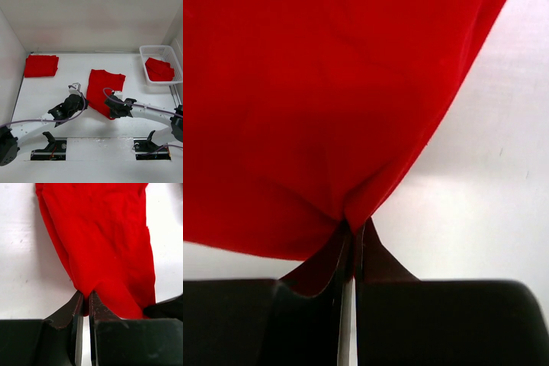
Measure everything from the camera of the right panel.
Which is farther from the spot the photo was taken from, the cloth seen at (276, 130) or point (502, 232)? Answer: point (502, 232)
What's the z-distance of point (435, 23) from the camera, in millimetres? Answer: 124
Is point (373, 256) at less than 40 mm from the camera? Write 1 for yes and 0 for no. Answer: 0
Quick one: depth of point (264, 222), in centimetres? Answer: 16.4
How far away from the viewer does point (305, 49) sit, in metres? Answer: 0.137
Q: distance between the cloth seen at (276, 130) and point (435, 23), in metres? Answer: 0.089
